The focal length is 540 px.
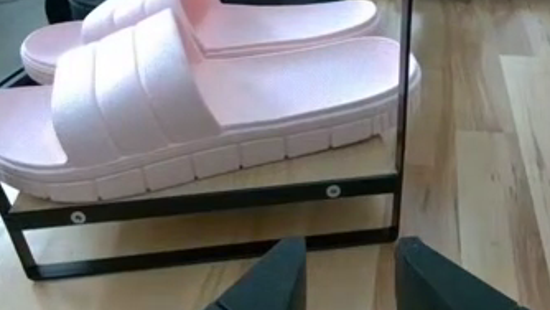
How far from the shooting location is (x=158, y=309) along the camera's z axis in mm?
275

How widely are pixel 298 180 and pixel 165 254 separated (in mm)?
92

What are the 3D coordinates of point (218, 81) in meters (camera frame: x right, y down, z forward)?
(-0.032, -0.041, 0.307)

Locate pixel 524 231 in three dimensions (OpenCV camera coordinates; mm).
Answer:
(143, 44, 294)

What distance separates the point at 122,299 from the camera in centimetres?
28.4

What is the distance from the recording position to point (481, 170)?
34.5 centimetres

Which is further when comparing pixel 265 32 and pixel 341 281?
pixel 265 32

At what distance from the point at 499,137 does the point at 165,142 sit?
24.5cm

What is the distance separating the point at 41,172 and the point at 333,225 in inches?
6.11

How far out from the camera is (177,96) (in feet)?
0.817

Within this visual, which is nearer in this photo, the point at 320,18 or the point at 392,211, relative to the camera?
the point at 392,211

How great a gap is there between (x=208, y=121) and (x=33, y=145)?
0.090m

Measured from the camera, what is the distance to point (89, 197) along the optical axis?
0.264 meters

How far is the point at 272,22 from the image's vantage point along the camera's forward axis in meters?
0.390

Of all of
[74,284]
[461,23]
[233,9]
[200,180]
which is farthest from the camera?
[461,23]

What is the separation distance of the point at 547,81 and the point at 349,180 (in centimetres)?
27.0

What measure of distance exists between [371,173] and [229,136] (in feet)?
0.245

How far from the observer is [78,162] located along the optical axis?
255 mm

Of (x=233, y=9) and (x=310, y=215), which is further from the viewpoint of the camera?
(x=233, y=9)

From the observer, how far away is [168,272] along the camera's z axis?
29.5 cm

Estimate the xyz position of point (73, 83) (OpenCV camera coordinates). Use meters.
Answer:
(-0.095, -0.034, 0.261)

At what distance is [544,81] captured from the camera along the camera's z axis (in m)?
0.441

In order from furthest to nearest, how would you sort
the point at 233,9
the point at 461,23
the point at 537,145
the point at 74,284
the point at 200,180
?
the point at 461,23
the point at 233,9
the point at 537,145
the point at 74,284
the point at 200,180
